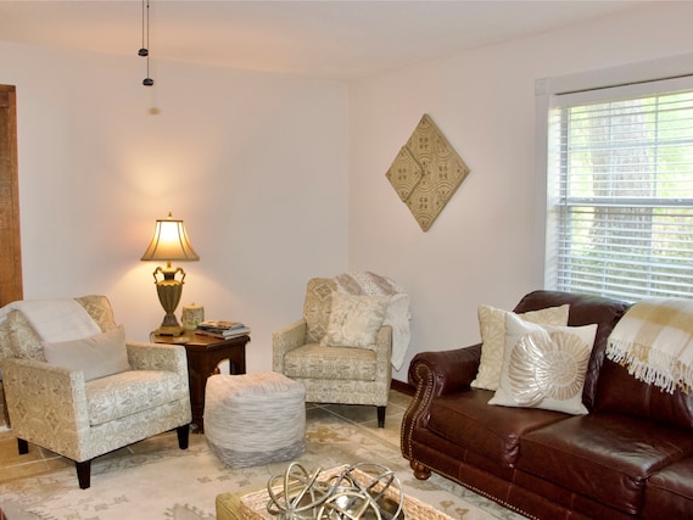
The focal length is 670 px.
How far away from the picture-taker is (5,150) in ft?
14.0

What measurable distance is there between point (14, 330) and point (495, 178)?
3002 millimetres

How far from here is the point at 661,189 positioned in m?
3.60

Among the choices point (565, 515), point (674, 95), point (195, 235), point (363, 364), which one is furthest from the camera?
point (195, 235)

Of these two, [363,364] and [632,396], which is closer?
[632,396]

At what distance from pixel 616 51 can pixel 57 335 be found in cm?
340

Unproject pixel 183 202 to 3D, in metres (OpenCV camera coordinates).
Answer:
(-1.19, -0.42, 4.88)

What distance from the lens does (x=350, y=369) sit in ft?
13.8

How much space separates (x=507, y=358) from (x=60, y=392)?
7.29ft

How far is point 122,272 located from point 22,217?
0.74 m

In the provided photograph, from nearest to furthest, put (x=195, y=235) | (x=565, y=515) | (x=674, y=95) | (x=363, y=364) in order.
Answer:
(x=565, y=515) → (x=674, y=95) → (x=363, y=364) → (x=195, y=235)

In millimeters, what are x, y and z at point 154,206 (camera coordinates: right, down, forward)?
(-1368, -381, 4776)

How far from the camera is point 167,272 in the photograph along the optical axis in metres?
4.53

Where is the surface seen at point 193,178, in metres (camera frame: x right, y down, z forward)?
(-1.12, -0.60, 4.91)

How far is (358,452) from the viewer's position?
387 centimetres

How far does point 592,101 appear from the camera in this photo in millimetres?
3797

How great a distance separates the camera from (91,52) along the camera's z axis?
4433mm

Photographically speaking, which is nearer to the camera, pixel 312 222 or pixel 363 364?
pixel 363 364

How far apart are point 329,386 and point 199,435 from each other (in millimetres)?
854

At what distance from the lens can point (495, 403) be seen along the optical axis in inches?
127

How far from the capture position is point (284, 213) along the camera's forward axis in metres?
5.35

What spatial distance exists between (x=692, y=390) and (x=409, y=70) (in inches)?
118
